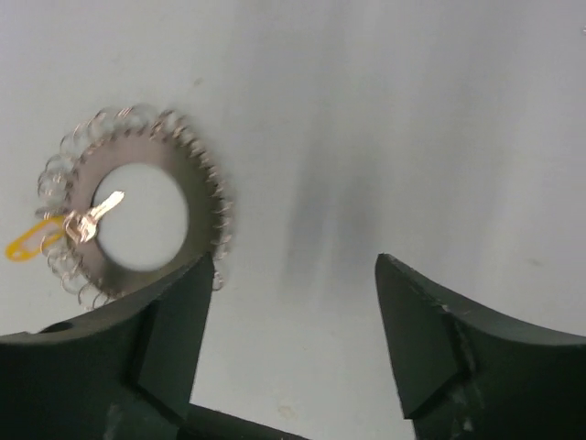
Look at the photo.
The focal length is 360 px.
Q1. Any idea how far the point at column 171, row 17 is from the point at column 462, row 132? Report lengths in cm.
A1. around 24.2 centimetres

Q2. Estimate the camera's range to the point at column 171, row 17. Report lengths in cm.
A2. around 28.5 centimetres

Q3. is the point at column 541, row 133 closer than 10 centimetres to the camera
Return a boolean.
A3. false

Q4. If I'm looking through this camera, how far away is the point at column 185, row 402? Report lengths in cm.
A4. around 11.5 centimetres

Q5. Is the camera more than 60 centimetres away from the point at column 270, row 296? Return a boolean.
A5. false

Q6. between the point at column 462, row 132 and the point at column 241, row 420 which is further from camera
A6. the point at column 241, row 420

